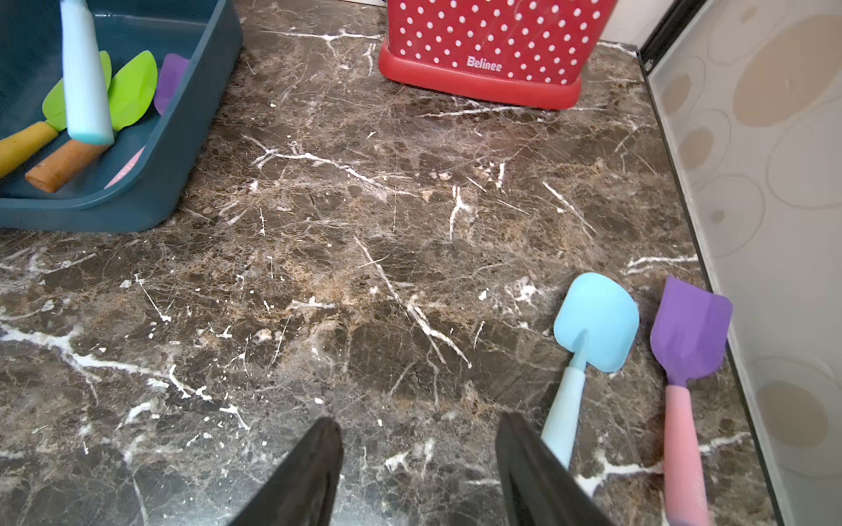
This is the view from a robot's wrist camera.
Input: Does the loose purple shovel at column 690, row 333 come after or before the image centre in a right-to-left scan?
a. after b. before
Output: b.
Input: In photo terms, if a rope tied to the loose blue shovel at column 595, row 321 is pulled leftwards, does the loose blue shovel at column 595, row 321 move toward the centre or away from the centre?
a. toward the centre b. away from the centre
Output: a.
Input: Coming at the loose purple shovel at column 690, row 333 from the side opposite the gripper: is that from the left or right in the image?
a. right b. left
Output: a.
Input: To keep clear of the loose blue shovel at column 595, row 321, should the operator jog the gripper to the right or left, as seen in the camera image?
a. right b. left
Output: b.
